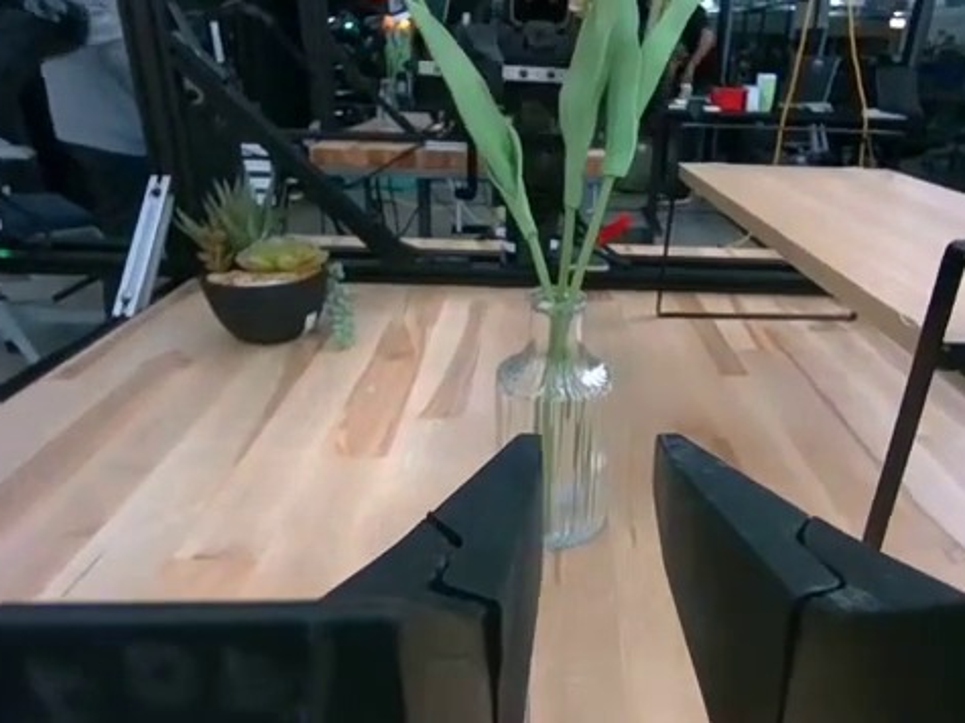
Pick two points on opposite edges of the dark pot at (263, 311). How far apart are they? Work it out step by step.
Actual span ≈ 8.2 cm
Opposite edges: (215, 311), (322, 307)
Apparent span = √((322 − 215)² + (311 − 307)²) = 107 px
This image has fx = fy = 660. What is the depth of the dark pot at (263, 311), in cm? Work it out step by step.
Depth = focal length × actual span / apparent span = 660 × 8.2 / 107 = 50.6 cm
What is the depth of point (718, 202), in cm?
46.7
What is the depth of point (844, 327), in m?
0.627
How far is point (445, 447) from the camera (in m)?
0.416
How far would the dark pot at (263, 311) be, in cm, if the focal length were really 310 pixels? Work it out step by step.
Depth = focal length × actual span / apparent span = 310 × 8.2 / 107 = 23.8 cm
